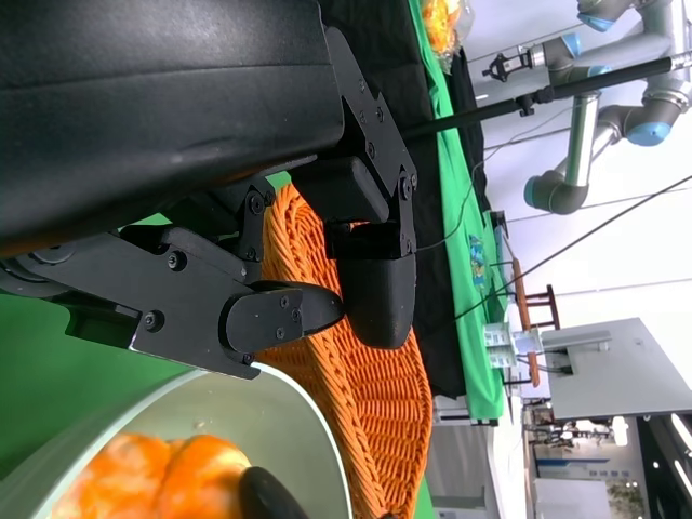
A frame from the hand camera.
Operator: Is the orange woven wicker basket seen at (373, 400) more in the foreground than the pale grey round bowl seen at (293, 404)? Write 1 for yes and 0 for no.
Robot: 0
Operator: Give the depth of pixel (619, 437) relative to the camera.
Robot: 4887 mm
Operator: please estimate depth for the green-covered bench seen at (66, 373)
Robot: 204 mm
